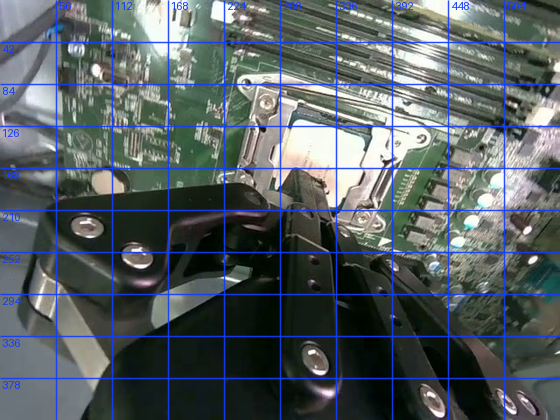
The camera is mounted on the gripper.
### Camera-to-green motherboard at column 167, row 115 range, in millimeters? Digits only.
188

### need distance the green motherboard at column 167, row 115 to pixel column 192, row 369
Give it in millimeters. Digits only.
158

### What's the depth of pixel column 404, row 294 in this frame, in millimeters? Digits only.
106

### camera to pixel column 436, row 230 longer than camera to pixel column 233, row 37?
yes

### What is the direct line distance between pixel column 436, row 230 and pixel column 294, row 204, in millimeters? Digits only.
123

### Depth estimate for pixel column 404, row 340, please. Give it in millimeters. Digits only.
78

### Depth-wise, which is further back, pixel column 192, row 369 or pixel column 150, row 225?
pixel column 150, row 225

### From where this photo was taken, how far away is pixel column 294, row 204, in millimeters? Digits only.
124

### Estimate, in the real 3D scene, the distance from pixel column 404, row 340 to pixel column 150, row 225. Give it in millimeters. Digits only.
63

